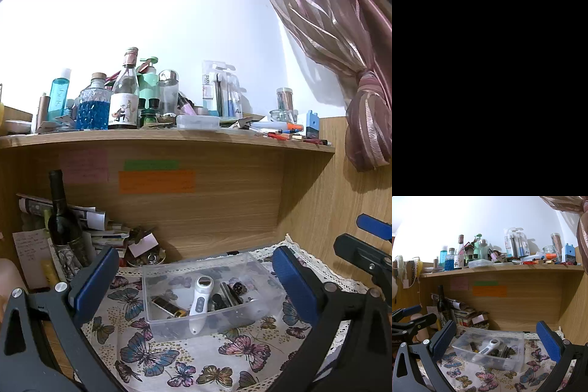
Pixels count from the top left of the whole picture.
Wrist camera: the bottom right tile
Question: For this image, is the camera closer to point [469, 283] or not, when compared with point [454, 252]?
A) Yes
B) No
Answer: B) No

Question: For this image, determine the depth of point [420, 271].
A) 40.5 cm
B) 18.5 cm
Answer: A) 40.5 cm

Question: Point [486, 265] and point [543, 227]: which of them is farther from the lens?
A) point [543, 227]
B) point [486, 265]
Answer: A) point [543, 227]

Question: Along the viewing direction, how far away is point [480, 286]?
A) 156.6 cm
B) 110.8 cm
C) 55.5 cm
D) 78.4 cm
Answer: C) 55.5 cm

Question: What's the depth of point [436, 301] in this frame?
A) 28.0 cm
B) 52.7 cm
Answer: B) 52.7 cm

